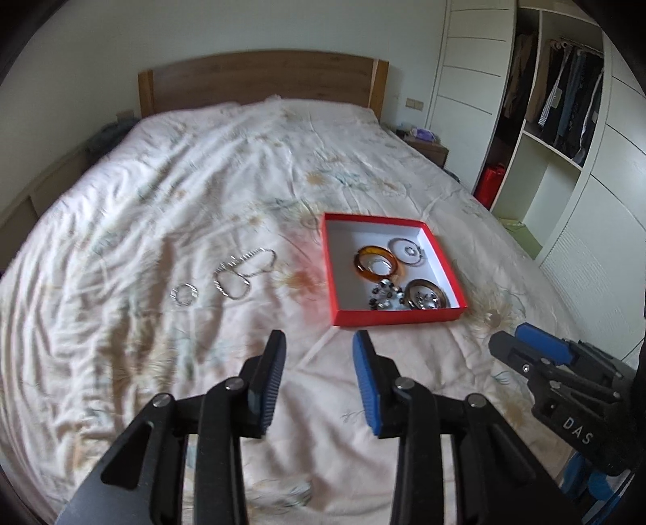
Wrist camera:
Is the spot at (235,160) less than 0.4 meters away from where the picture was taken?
No
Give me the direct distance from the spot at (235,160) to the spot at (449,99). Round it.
Around 1.81 meters
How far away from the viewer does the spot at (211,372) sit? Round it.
Around 0.26 meters
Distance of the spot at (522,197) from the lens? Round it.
Around 1.31 meters
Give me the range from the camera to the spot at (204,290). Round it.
Around 0.35 meters
